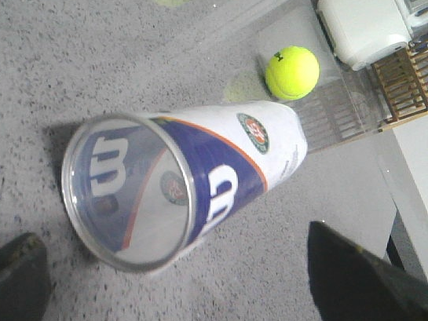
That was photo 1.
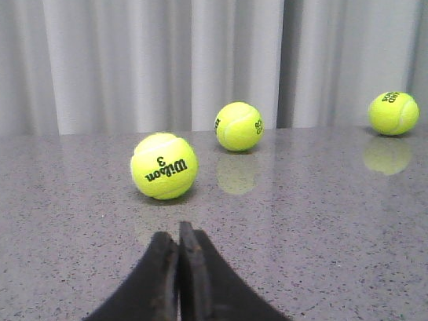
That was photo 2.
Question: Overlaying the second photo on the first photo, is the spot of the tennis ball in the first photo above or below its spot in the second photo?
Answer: Above.

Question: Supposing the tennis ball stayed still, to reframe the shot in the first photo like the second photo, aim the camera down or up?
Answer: Up.

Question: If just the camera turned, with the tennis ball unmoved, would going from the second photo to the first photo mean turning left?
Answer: Yes.

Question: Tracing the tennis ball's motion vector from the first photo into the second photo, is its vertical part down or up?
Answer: Down.

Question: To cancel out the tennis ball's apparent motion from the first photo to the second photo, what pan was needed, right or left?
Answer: Left.

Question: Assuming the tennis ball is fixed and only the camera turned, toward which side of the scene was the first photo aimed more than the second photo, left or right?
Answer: Left.

